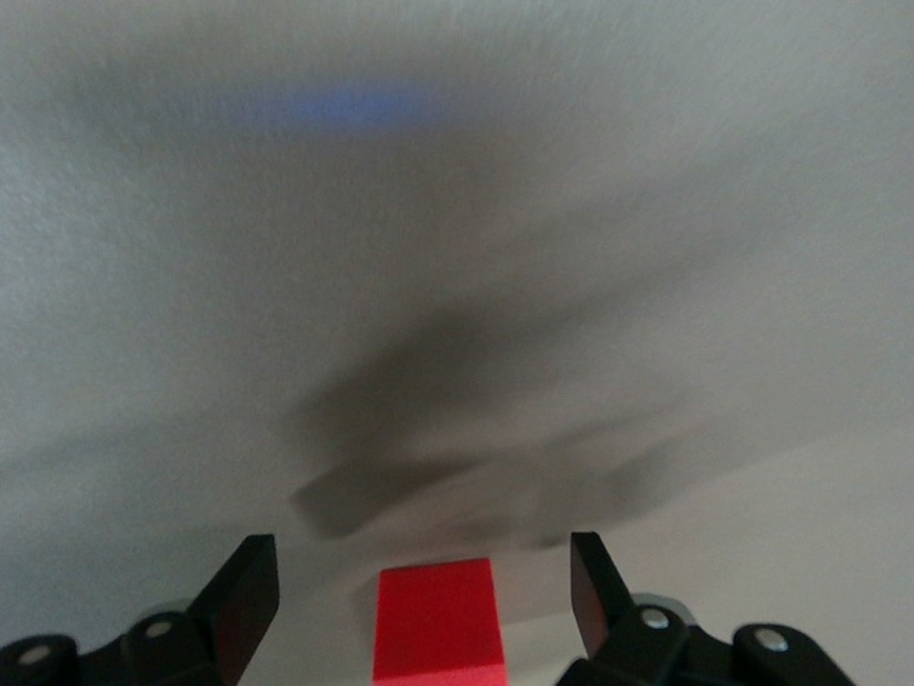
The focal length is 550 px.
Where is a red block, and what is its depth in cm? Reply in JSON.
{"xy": [436, 635], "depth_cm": 15.8}
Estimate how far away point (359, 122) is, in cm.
11.3
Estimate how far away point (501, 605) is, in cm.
18.9
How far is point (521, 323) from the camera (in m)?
0.137
